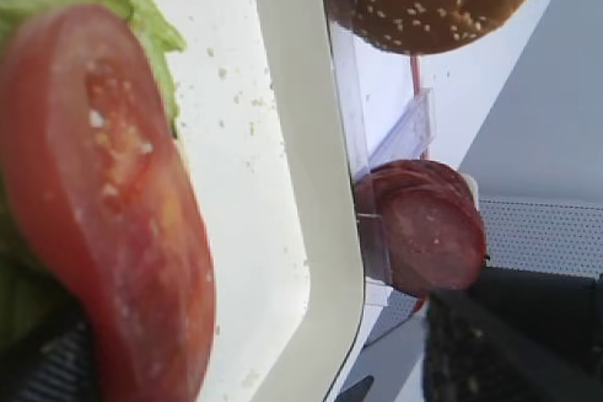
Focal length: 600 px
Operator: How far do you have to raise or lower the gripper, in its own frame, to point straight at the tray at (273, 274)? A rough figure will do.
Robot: The gripper's vertical error to the tray at (273, 274), expressed in its own frame, is 5 cm down.
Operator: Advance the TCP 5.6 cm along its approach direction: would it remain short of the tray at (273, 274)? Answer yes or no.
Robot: Yes
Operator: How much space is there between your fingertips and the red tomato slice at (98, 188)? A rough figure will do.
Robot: Around 4 cm to the red tomato slice at (98, 188).
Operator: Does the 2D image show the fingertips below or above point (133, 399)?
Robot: In the 2D image, the fingertips are above point (133, 399).
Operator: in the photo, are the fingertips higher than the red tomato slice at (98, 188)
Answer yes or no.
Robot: No.
